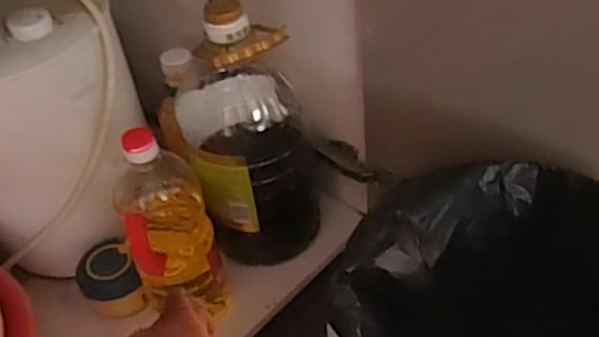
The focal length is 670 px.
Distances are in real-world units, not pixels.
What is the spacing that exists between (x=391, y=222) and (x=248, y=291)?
1.219ft

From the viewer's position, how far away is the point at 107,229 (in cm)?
86.7

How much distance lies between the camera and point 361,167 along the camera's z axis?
0.88m

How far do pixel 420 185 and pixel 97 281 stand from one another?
0.45m

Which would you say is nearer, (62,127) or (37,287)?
(62,127)

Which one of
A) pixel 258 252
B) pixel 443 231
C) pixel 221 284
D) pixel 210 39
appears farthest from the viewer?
pixel 258 252

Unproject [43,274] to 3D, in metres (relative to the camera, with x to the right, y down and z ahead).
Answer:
(-0.334, 0.139, 0.892)

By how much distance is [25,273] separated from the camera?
91.8cm

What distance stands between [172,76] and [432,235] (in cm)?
41.3

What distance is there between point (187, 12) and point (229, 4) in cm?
19.3

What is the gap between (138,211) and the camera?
2.354ft

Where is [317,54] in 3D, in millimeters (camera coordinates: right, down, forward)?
(22, -135, 805)

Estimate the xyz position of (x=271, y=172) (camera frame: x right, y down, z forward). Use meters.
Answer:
(-0.033, 0.005, 0.808)

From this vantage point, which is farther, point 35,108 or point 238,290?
point 238,290

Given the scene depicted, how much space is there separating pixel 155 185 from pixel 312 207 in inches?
9.23

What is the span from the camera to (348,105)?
2.665 ft

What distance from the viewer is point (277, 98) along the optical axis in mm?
771

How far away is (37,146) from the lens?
778 millimetres

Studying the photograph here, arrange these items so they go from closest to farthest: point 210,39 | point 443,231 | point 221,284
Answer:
point 443,231
point 210,39
point 221,284

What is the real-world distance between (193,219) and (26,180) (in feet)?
0.70

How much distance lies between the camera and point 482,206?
612 mm

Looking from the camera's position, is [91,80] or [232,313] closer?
[91,80]

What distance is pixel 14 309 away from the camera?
70.7 cm
